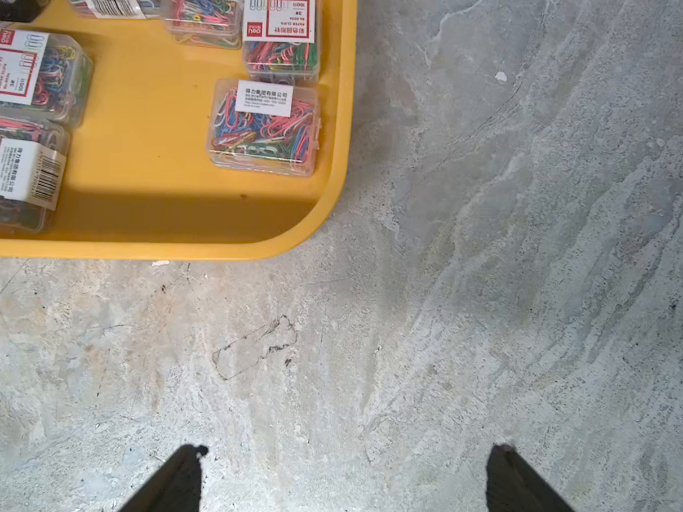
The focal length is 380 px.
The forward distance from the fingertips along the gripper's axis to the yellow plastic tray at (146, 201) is 19 cm.
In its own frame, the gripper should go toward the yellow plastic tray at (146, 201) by 13 cm left and 0 cm up.
